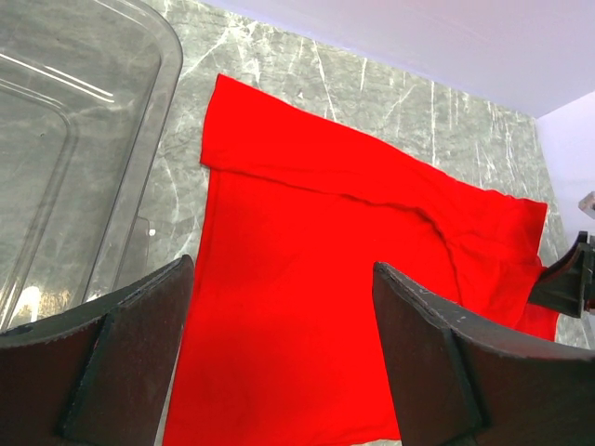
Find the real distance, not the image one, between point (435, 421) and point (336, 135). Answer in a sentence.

The actual distance between point (435, 421) and point (336, 135) is close to 40.9 cm.

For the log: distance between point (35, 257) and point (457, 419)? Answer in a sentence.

From point (35, 257) to point (457, 419) it is 31.0 cm.

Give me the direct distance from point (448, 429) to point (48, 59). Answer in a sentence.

Point (448, 429) and point (48, 59) are 39.4 cm apart.

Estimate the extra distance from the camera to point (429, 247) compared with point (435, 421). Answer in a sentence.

The depth of point (429, 247) exceeds that of point (435, 421) by 41.5 cm.

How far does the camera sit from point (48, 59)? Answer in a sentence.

Point (48, 59) has a depth from the camera of 31.6 cm.

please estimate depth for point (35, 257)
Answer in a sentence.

The z-distance from the camera to point (35, 257) is 27.6 cm.

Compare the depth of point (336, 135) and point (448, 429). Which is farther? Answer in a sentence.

From the camera's viewpoint, the farther of point (336, 135) and point (448, 429) is point (336, 135).

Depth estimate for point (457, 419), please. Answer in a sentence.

The camera's distance to point (457, 419) comes out to 7.1 cm.

